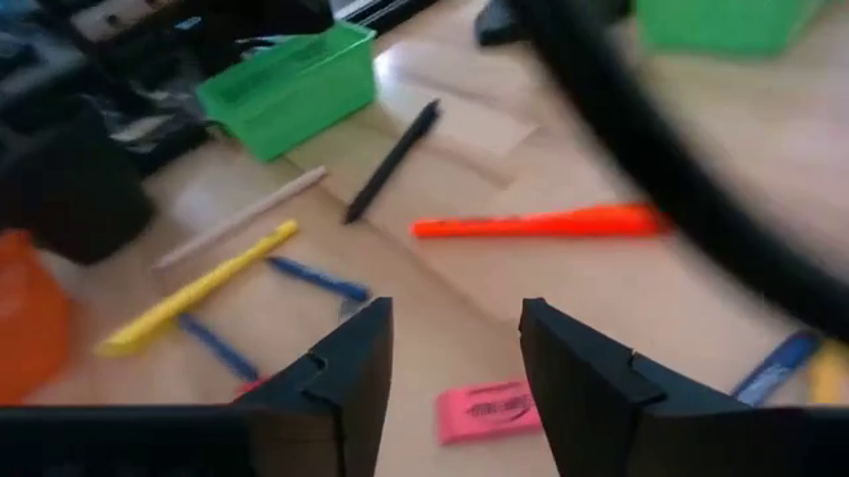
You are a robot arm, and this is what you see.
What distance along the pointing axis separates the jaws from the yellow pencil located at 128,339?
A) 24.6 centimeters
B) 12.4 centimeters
B)
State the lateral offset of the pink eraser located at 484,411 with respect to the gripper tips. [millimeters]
15 millimeters right
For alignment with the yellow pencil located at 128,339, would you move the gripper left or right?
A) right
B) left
B)
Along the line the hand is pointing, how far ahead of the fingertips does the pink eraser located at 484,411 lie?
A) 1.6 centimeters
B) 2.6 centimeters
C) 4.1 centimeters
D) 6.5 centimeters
C)
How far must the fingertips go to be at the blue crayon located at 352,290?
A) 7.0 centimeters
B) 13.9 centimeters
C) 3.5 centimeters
B)
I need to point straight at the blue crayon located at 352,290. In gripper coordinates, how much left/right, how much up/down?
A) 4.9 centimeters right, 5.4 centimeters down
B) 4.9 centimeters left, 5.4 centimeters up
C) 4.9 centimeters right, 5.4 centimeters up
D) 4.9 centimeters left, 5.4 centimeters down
D)
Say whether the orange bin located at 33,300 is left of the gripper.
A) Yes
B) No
A)
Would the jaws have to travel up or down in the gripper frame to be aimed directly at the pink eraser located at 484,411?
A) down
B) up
A)
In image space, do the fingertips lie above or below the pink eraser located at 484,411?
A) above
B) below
A)
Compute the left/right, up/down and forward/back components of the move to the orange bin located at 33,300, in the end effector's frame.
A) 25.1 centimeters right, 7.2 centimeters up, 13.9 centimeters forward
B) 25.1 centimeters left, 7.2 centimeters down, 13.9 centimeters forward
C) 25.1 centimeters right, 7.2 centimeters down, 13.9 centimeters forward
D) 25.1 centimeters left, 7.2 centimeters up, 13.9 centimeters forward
B)
